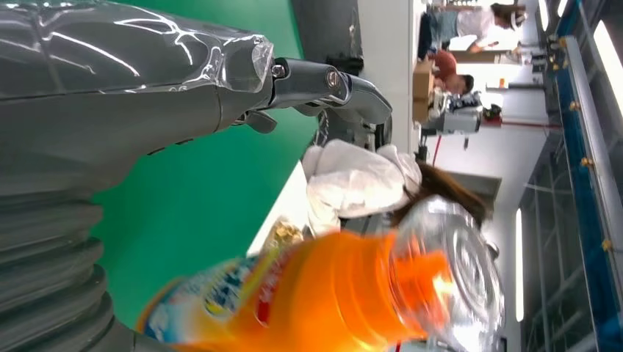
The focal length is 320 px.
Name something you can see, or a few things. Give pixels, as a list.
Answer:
- bottle (322,292)

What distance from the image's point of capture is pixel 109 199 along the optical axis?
0.337 metres
